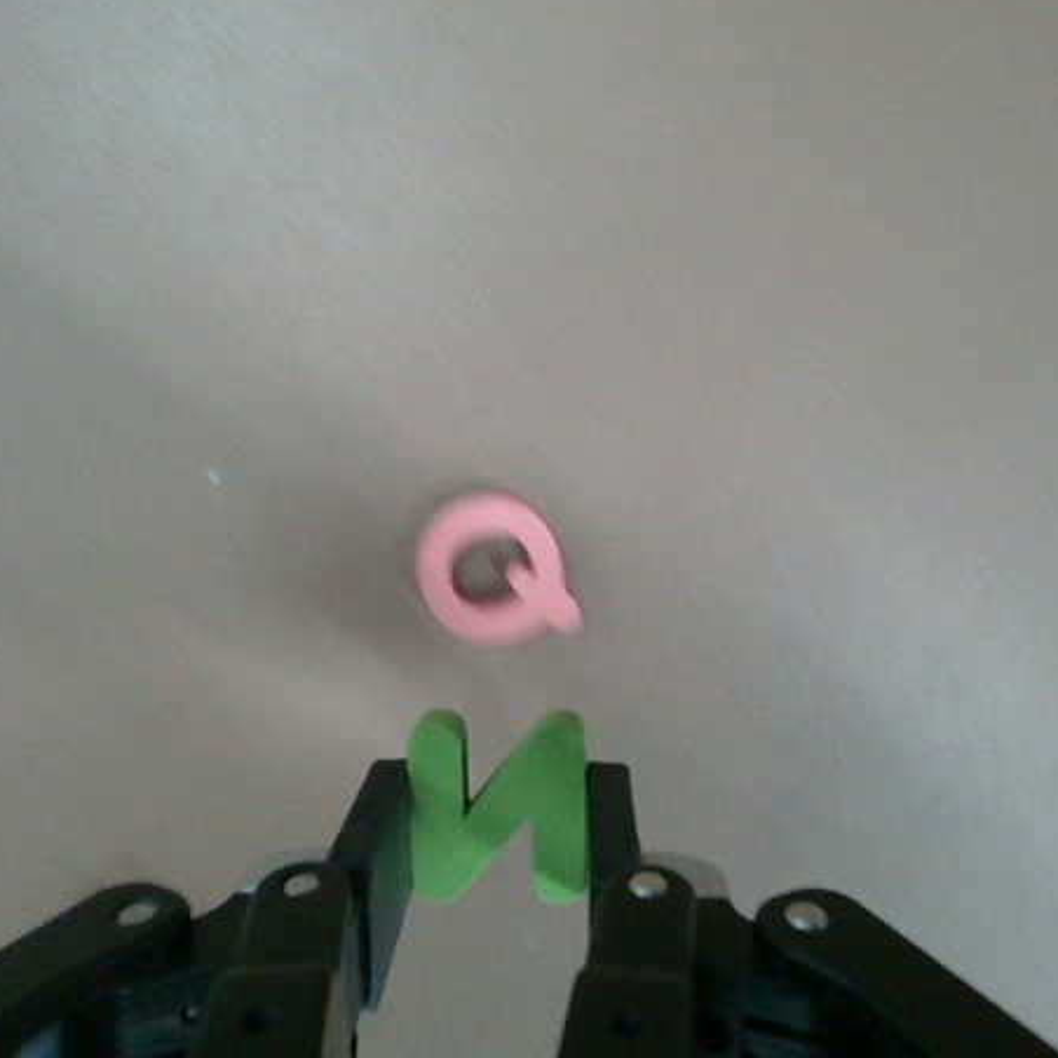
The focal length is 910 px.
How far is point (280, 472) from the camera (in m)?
0.206
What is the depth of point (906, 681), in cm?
22.4
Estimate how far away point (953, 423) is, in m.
0.215
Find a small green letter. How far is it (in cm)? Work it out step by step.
Position in the image: (538, 787)
Edge pixels: (414, 806), (585, 806)
Size in the image = 585 - 414 = 171 px
Real size ≈ 2.8 cm
Depth = focal length · real size / size in the image = 910 · 2.8 / 171 = 14.9 cm
